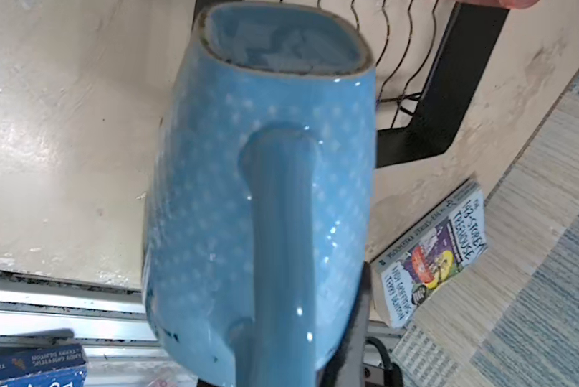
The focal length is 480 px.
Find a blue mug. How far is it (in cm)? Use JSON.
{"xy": [258, 202], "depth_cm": 11.3}
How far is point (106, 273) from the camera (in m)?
0.396
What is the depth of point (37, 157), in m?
0.318
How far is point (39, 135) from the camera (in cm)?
31.2
